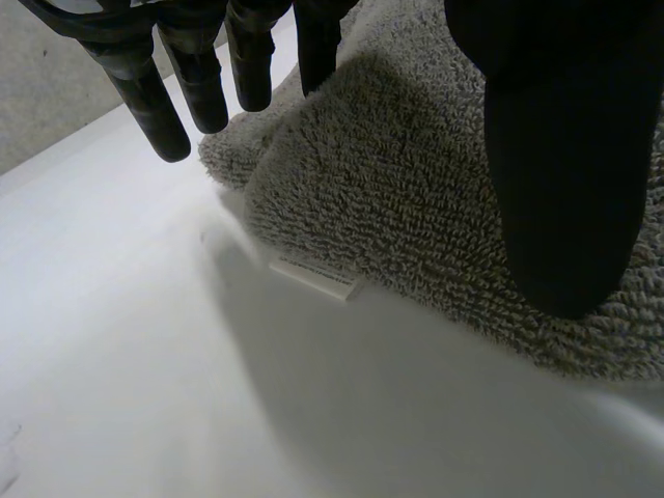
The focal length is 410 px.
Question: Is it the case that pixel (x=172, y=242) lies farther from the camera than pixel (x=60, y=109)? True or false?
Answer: false

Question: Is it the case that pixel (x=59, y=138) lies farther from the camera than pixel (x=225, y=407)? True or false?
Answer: true

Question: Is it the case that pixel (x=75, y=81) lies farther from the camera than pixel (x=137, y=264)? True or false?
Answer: true

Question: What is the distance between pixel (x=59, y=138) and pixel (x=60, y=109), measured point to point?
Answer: approx. 4.2 centimeters

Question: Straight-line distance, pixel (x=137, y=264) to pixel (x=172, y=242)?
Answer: approx. 2.3 centimeters

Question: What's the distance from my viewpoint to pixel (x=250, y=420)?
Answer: approx. 14.4 centimeters

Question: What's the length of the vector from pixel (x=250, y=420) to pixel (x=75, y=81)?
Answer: approx. 63.1 centimeters

